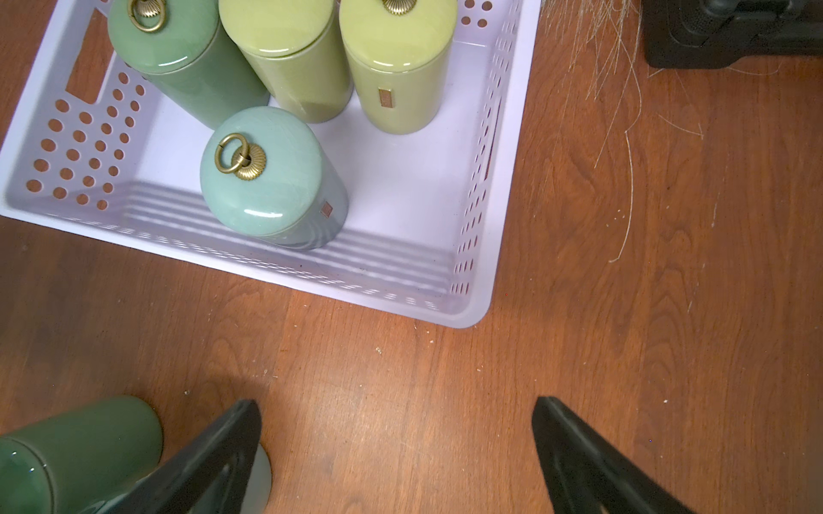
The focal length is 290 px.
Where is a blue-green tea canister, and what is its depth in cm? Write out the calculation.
Location: (272, 188)
Edges: (216, 217), (324, 153)
Size in the image = √((324 - 216)² + (217 - 153)²) = 126 px
Actual size ≈ 7.4 cm
Distance = focal length · actual size / size in the image = 290 · 7.4 / 126 = 17.0 cm
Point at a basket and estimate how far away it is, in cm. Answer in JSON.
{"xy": [101, 163], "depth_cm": 24.5}
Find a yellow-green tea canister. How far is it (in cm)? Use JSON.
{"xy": [398, 34], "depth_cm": 18.2}
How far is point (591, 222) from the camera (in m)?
0.253
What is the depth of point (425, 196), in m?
0.261
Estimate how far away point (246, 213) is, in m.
0.172
